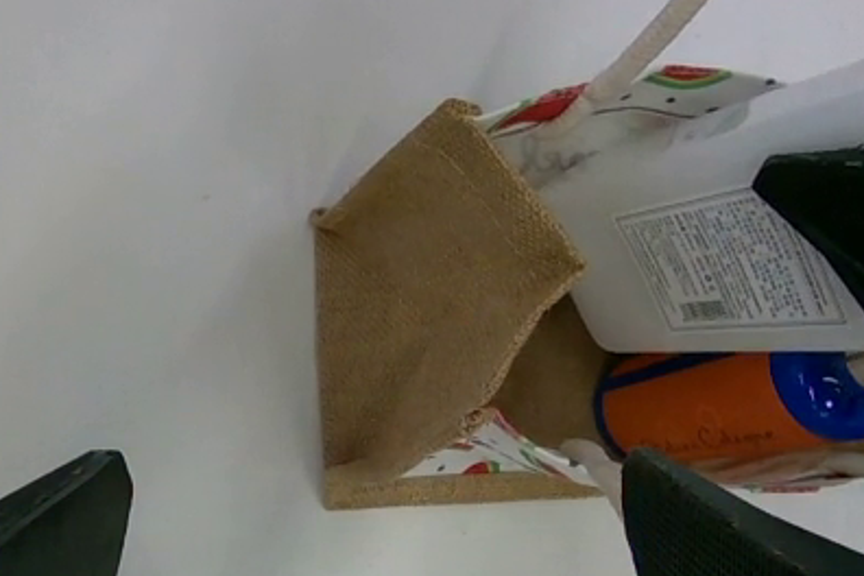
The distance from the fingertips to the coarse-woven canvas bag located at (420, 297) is 206 mm.
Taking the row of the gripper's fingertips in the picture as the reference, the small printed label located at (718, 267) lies above it.
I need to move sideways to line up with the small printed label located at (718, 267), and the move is 113 mm right.
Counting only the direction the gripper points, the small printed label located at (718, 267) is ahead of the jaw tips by 120 mm.
